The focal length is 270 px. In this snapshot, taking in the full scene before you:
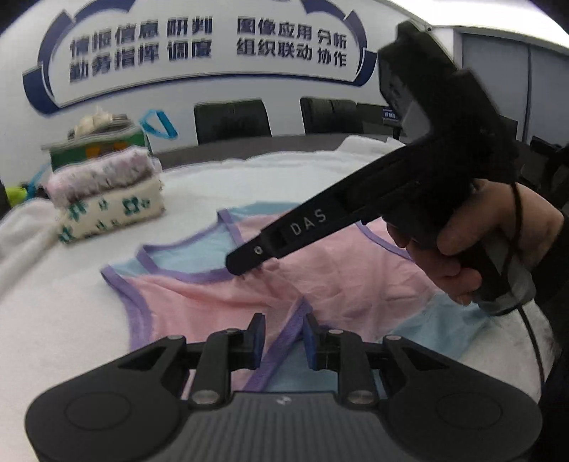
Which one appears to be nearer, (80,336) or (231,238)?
(80,336)

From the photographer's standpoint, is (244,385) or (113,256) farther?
(113,256)

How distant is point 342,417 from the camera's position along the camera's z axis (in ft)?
0.169

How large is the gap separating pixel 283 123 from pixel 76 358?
9.647 ft

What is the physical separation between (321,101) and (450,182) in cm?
179.6

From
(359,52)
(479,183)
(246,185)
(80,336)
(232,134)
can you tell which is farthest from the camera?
(359,52)

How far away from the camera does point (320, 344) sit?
0.101 metres

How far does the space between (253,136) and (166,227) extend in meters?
1.448

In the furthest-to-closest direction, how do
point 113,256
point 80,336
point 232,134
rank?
point 232,134, point 113,256, point 80,336

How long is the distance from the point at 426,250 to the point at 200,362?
13.8cm

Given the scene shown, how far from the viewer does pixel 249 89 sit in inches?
90.01

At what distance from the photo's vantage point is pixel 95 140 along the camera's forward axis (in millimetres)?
464

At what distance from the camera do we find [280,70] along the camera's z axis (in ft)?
7.551

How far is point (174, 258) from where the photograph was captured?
0.269 m

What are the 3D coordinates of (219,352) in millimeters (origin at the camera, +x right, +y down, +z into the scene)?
(-22, 32, 83)

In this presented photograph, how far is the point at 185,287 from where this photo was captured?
21.5 centimetres

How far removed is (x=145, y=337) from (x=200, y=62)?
8.791ft

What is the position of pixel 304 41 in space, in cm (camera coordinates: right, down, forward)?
(22.7, -239.9, 221.3)

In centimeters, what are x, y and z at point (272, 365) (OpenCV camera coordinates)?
(-0.7, 6.7, 15.4)

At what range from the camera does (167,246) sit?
0.927 feet

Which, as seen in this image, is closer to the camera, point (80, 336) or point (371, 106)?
point (80, 336)

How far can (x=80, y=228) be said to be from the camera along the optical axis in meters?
0.288

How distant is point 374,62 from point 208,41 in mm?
2176
